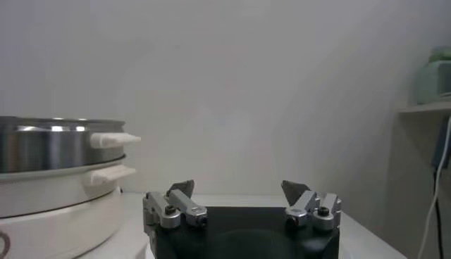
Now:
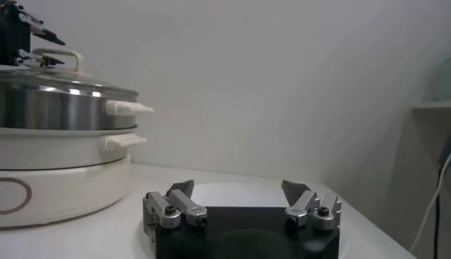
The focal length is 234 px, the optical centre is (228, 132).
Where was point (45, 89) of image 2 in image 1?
[24, 128]
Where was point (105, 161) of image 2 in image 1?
[92, 197]
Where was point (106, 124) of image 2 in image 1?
[91, 159]
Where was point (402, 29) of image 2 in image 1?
[380, 39]
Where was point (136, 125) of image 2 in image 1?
[124, 155]
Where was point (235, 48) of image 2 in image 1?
[220, 69]
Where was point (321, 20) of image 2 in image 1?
[302, 35]
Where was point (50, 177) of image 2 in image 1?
[31, 222]
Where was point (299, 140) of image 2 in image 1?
[293, 154]
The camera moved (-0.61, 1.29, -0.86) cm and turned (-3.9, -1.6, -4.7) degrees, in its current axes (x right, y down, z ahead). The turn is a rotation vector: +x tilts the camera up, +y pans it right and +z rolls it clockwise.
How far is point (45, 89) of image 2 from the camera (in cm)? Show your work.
Same point in image 1: (24, 128)
Lens distortion: small
Corrected for the turn = (24, 128) rotated by (3.9, 1.6, 4.7) degrees = (36, 96)
Parallax in x = 36 - 45 = -9 px, too small to triangulate
Depth ≈ 31.4 cm
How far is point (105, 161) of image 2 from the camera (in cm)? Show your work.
Same point in image 1: (92, 197)
Lens distortion: small
Corrected for the turn = (92, 197) rotated by (3.9, 1.6, 4.7) degrees = (98, 169)
Parallax in y = 169 - 161 = 8 px, too small to triangulate
Depth ≈ 39.4 cm
